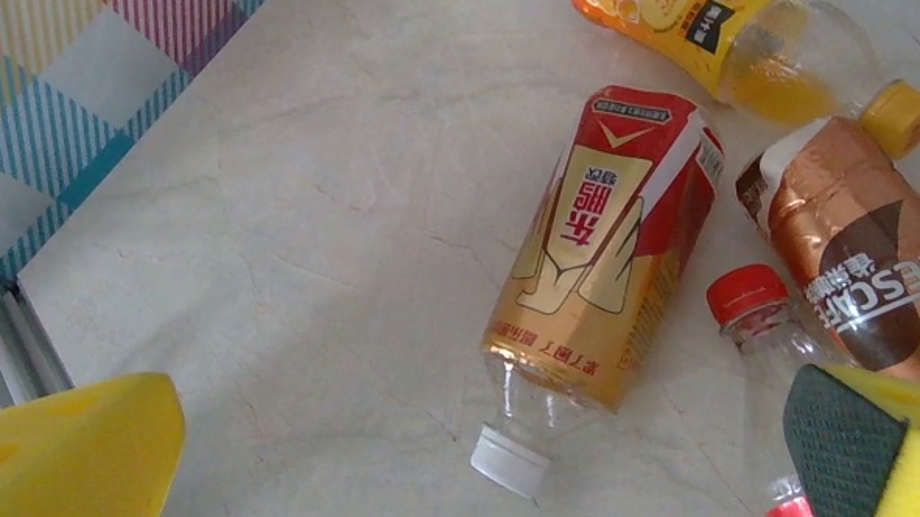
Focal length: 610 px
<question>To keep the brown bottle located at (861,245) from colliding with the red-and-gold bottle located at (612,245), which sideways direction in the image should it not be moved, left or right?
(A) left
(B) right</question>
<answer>(A)</answer>
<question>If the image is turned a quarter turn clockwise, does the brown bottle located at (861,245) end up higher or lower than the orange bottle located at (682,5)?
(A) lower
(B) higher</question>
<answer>(A)</answer>
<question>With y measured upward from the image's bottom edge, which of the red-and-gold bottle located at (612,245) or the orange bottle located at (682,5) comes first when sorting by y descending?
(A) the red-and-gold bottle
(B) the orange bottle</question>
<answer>(B)</answer>
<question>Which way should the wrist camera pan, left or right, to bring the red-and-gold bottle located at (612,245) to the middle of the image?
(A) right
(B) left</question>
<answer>(A)</answer>
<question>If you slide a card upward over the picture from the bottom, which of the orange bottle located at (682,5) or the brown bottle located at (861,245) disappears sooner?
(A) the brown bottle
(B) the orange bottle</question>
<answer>(A)</answer>
